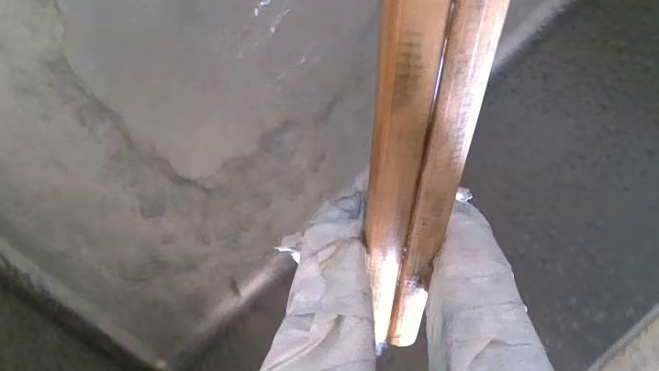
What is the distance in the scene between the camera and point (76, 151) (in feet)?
1.102

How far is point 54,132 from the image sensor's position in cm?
32.7

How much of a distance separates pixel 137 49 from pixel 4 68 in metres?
0.066

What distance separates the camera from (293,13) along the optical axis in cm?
34.1

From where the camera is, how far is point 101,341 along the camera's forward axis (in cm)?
35.1

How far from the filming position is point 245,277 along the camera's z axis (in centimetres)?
38.4

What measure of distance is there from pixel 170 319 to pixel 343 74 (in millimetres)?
186

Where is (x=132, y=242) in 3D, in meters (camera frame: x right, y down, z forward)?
(-0.117, 0.034, 0.355)

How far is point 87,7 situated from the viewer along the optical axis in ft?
1.008

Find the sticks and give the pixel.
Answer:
(429, 93)

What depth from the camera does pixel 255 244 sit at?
14.97 inches

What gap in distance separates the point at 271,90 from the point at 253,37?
3.2 centimetres

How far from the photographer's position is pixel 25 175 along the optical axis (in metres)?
0.330

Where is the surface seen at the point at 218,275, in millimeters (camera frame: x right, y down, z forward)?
(-70, 57, 377)

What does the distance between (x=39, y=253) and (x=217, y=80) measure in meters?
0.142
